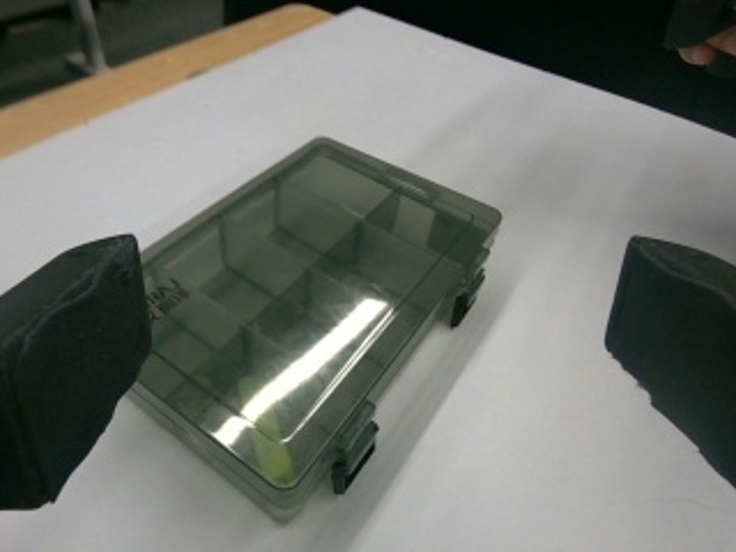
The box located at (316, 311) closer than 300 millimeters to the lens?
yes
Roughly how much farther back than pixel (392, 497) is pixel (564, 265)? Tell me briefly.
The distance from the camera to pixel (564, 265) exceeds that to pixel (392, 497) by 126 millimeters.
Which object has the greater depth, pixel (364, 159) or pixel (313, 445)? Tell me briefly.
From the camera's viewpoint, the farther of pixel (364, 159) and pixel (313, 445) is pixel (364, 159).
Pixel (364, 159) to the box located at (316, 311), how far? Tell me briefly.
The segment joining pixel (364, 159) and the box located at (316, 311) has a length of 126 millimeters.
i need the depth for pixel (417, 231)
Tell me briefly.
From where the picture was taken, pixel (417, 231) is about 312 millimeters away.
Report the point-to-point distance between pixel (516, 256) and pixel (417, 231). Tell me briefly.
The real-world distance between pixel (516, 256) and pixel (417, 231) is approximately 82 millimeters.
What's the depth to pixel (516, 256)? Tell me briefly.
The camera is separated from pixel (516, 256) by 349 millimeters.
